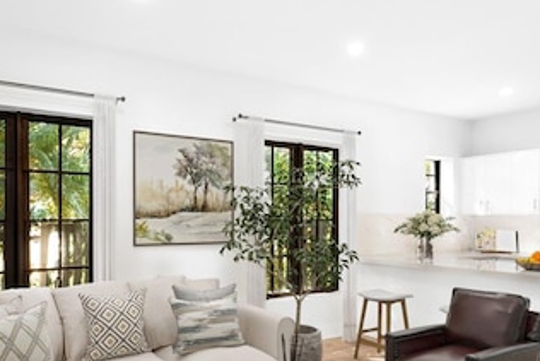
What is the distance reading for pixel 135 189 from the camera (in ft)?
11.5

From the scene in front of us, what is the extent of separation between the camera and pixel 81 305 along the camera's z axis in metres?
2.61

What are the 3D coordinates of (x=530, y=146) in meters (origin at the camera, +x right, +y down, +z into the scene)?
(3.16, -0.37, 6.31)

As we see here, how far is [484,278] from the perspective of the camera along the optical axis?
417 cm

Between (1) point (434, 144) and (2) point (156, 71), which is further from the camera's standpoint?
(1) point (434, 144)

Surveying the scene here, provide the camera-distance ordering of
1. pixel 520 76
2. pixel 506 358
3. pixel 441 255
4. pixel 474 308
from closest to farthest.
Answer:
pixel 506 358 → pixel 474 308 → pixel 520 76 → pixel 441 255

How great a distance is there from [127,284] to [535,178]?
520 centimetres

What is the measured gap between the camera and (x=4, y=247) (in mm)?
2928

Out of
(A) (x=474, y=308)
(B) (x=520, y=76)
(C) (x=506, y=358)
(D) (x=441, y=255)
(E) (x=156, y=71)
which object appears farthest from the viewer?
(D) (x=441, y=255)

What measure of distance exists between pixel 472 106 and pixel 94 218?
483 cm

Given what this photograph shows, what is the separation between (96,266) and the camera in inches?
124

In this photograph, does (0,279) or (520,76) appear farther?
(520,76)

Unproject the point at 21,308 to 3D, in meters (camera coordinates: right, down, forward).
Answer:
(-1.51, 0.77, 2.30)

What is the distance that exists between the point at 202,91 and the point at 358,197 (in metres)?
2.23

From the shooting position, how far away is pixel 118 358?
8.41ft

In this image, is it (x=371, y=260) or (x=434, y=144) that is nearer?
(x=371, y=260)

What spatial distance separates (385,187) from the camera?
5.56 meters

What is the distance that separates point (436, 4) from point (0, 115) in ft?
10.3

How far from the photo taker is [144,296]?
2.91 metres

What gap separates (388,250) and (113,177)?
3.54 m

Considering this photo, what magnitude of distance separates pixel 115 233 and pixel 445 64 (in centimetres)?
329

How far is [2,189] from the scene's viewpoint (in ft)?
9.73

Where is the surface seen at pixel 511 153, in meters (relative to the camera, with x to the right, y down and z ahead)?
(2.92, -0.28, 6.23)
